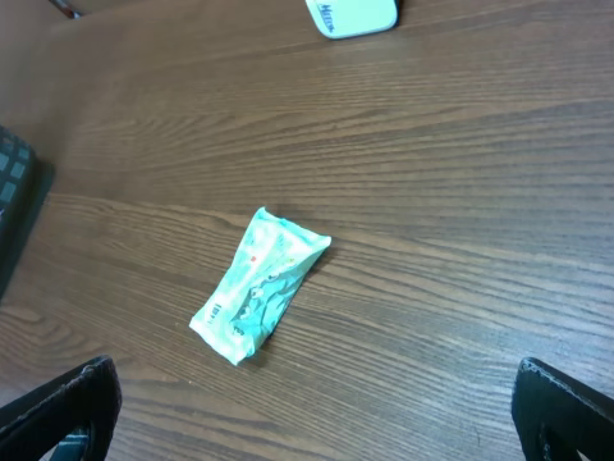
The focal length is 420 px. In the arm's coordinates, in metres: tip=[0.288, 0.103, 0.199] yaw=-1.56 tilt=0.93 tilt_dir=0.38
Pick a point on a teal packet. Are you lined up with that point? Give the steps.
Teal packet: at (236, 320)
Spot straight below the gripper: (455, 402)
Gap right in the picture ≈ -0.156 m
Gap up in the picture ≈ 0.061 m
Picture right, in the arm's axes = (cos(yaw), sin(yaw)) = (cos(-1.56), sin(-1.56)) = (0.011, -1.000)
Picture up, in the arm's axes = (-sin(yaw), cos(yaw)) = (1.000, 0.011)
Move = gap right × picture right + gap up × picture up = -0.156 × (0.011, -1.000) + 0.061 × (1.000, 0.011) = (0.059, 0.157) m
Target = tip + move = (0.288, 0.103) + (0.059, 0.157) = (0.347, 0.260) m
Length of the move = √(0.059² + 0.157²) = 0.168 m
Lined up (within 0.02 m)? 0.168 ≥ 0.02, so no
